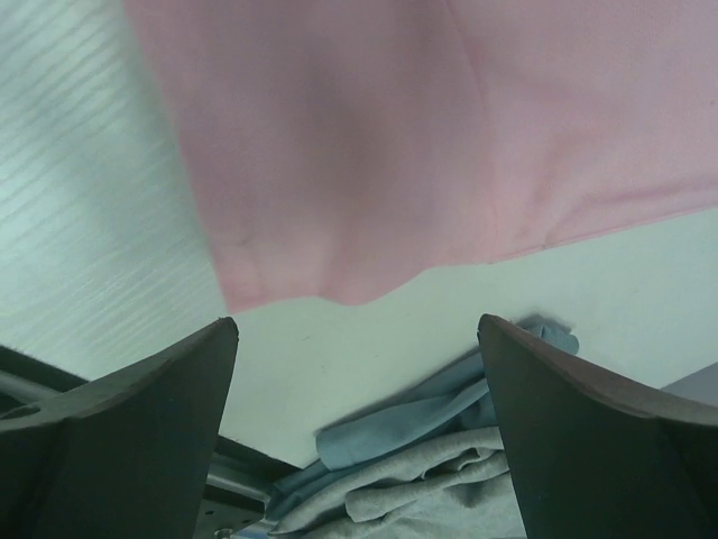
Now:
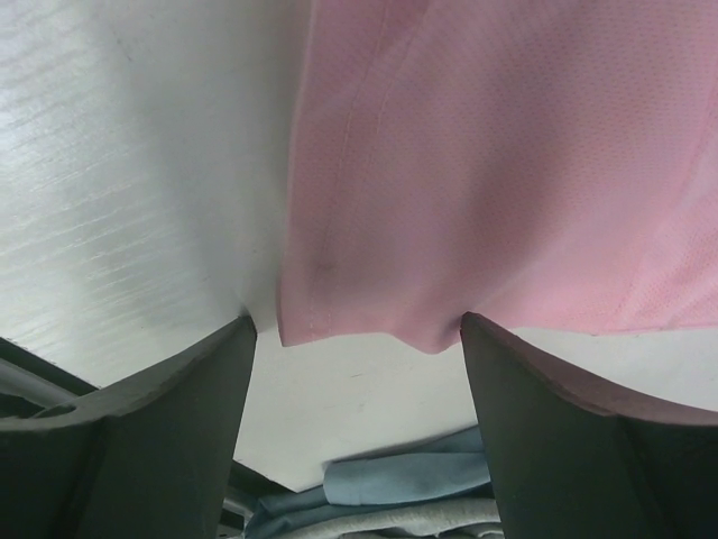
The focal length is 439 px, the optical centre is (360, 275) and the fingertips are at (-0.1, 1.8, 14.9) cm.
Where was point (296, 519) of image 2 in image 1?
[305, 491]
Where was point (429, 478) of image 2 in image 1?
[403, 425]
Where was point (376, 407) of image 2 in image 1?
[336, 366]
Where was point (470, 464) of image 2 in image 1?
[436, 405]
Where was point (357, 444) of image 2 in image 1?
[338, 407]
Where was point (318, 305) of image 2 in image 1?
[248, 277]
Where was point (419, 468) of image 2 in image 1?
[393, 419]
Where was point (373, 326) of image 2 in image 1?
[301, 291]
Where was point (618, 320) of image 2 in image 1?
[503, 244]
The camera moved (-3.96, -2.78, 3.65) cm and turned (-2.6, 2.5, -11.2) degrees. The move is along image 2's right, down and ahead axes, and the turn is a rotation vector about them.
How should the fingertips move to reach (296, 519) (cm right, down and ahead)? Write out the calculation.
In image 1: (305, 491)
Lens distortion: small
Corrected for the turn = (305, 491) rotated by (2.6, -2.5, 11.2) degrees = (248, 452)
Parallax in y = 452 − 519 = -67 px
Pixels from centre = 452 − 275 = 177 px
Depth = (focal length × move down − pixels from centre × move ahead) ÷ parallax = (439 × (-2.78) − 177 × 3.65) ÷ (-67) = (-1220.42 − 646.05) ÷ (-67) = -1866.47 ÷ (-67) = 27.9 cm
Right of the camera = (x − centre x) × depth ÷ focal length = (296 − 360) × 27.9 ÷ 439 = -4.1 cm
Down from the camera = (y − centre y) × depth ÷ focal length = (519 − 275) × 27.9 ÷ 439 = 15.5 cm
From the fingertips = (right, down, depth) − fingertips = (-4.1, 15.5, 27.9) − (-0.1, 1.8, 14.9) = (-4.0, 13.7, 13.0) cm
Between the fingers? no
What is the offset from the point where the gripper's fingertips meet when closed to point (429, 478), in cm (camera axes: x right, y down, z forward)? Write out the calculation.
In image 1: (403, 425)
Lens distortion: small
Corrected for the turn = (403, 425) rotated by (2.6, -2.5, 11.2) degrees = (356, 406)
Parallax in x = 356 − 429 = -73 px
Pixels from centre = 356 − 360 = -4 px
Depth = (focal length × move right − pixels from centre × move ahead) ÷ parallax = (439 × (-3.96) − (-4) × 3.65) ÷ (-73) = (-1738.44 − (-14.6)) ÷ (-73) = -1723.84 ÷ (-73) = 23.6 cm
Right of the camera = (x − centre x) × depth ÷ focal length = (429 − 360) × 23.6 ÷ 439 = 3.7 cm
Down from the camera = (y − centre y) × depth ÷ focal length = (478 − 275) × 23.6 ÷ 439 = 10.9 cm
From the fingertips = (right, down, depth) − fingertips = (3.7, 10.9, 23.6) − (-0.1, 1.8, 14.9) = (3.8, 9.1, 8.7) cm
Between the fingers? no
